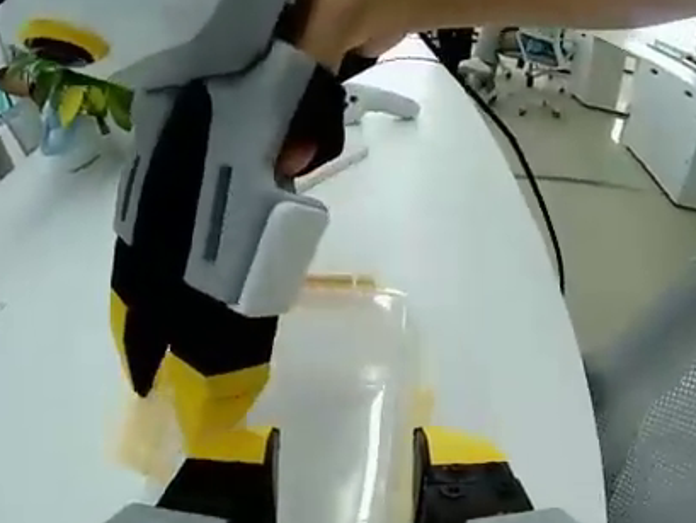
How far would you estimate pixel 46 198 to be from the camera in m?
0.482

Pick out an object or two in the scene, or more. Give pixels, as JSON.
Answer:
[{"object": "clear container", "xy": [344, 418]}]

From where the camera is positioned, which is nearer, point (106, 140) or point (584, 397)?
point (584, 397)

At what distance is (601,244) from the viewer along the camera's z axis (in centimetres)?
147.7

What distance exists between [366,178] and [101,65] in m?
0.340

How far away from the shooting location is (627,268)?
1.357 meters

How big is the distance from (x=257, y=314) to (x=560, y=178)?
230.0 cm

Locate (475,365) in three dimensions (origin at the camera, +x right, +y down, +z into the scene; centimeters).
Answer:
(8.6, 7.0, 22.6)

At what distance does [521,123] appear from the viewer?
2.448 meters

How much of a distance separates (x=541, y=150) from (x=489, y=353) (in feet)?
7.913

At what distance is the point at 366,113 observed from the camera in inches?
21.23

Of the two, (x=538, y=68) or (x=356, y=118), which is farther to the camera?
(x=538, y=68)

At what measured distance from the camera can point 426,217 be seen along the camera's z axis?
34.1cm

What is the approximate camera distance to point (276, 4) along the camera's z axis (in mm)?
67

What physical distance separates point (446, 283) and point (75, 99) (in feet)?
1.728

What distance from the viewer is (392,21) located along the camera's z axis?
0.333ft

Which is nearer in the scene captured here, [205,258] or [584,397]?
[205,258]

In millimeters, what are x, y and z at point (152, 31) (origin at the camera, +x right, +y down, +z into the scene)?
(-42, -49, 57)
